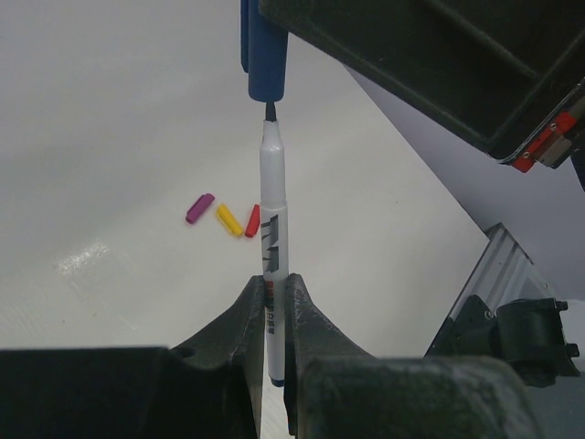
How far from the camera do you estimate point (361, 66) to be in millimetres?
98

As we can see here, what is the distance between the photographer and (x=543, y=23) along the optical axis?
9.7cm

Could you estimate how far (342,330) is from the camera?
427 mm

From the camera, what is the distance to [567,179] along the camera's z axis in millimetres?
571

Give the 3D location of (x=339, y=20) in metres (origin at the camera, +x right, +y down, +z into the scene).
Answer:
(0.011, -0.052, 0.090)

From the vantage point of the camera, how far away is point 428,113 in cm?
10.7

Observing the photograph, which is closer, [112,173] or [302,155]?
[112,173]

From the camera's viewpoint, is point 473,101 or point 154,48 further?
point 154,48

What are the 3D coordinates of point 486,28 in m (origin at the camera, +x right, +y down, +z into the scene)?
(0.052, -0.053, 0.096)

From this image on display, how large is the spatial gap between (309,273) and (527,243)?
1.555 feet

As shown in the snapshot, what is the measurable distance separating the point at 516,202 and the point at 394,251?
11.47 inches

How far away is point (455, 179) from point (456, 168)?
0.023 meters

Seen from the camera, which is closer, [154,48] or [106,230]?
[106,230]

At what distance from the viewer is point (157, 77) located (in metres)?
0.454

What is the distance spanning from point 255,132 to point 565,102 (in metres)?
0.428

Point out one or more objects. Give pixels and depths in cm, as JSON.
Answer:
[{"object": "white pen", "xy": [271, 183], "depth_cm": 11.8}]

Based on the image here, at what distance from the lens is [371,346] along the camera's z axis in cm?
43.7

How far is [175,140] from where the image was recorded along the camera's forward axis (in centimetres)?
42.8
